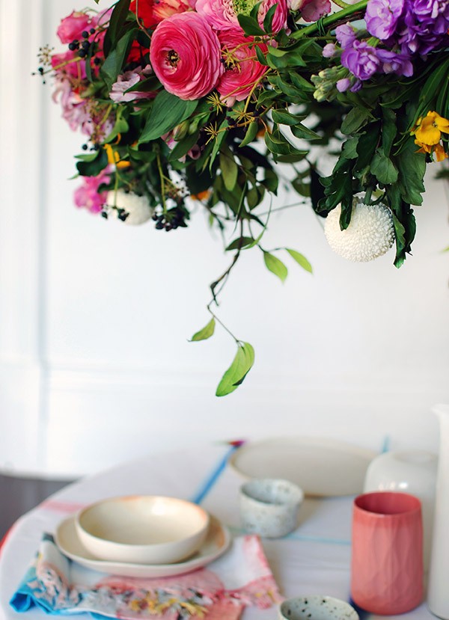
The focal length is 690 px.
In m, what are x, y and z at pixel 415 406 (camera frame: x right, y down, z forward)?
(0.60, 0.30, 2.18)

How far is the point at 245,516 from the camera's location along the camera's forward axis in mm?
1142

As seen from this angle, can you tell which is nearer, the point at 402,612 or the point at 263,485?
the point at 402,612

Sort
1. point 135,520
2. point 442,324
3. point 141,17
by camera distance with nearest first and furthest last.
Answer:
point 141,17 → point 135,520 → point 442,324

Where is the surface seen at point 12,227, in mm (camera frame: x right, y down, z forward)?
(-736, -285, 2408)

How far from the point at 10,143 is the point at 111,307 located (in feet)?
2.15

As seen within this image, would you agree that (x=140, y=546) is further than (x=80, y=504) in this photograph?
No

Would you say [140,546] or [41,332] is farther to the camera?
[41,332]

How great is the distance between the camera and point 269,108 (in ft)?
2.43

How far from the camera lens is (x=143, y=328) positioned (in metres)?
2.35

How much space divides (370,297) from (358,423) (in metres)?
0.41

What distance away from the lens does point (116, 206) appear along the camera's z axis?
1056 mm

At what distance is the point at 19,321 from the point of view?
2.44m

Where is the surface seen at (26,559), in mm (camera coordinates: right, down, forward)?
(-291, 366, 1021)

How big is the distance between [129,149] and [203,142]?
119mm

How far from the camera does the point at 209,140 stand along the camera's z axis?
30.5 inches

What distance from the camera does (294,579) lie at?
3.27 feet

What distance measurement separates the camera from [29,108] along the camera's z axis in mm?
2332

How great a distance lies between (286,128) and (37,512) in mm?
1254

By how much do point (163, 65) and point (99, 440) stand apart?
1871mm

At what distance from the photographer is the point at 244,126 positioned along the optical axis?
0.82 meters

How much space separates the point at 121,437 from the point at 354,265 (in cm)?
99

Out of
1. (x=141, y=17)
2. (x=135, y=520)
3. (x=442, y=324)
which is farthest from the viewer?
(x=442, y=324)
